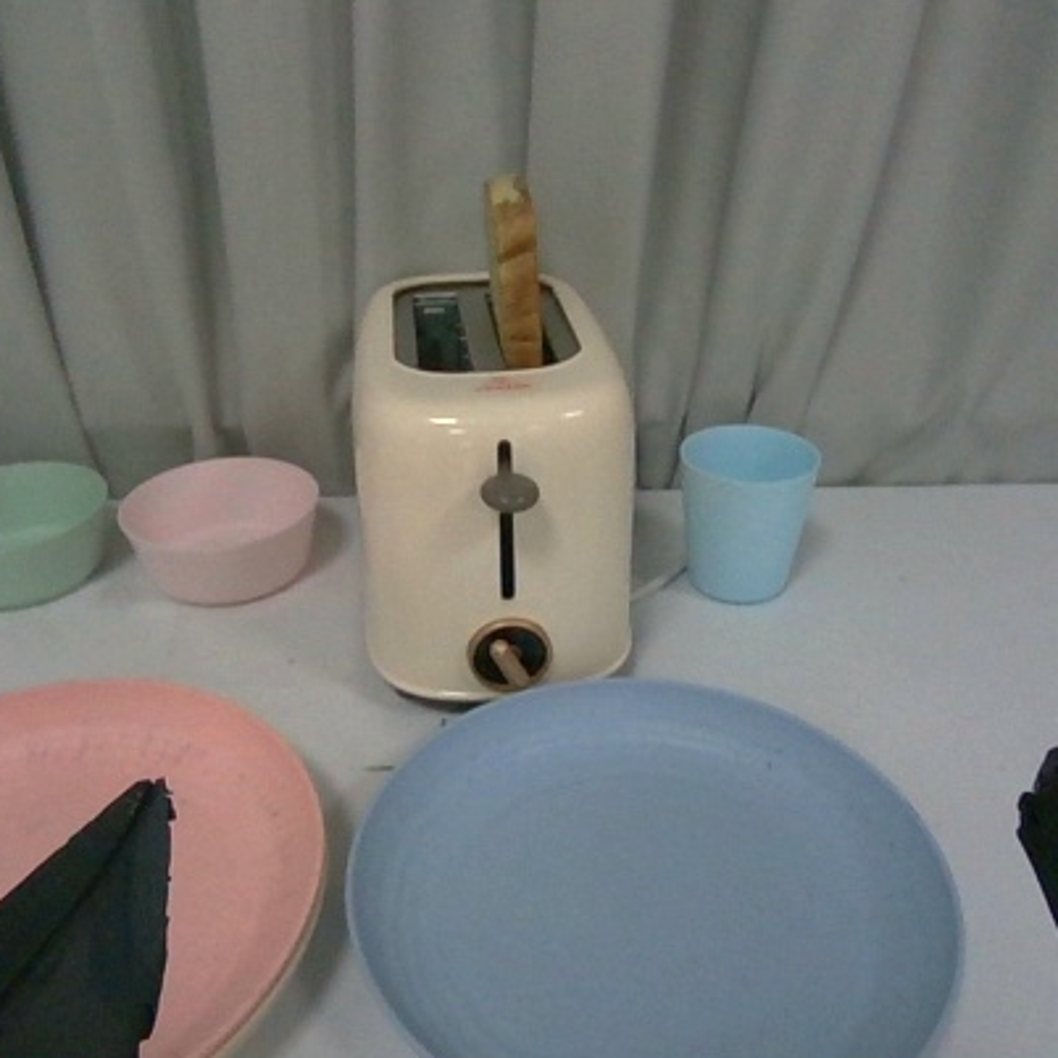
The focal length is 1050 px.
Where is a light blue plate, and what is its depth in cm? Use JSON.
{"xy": [659, 922], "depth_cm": 40.5}
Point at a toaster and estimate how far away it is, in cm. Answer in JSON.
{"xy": [496, 472], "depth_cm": 45.2}
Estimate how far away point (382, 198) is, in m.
0.589
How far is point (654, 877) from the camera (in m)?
0.425
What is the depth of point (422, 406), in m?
0.454
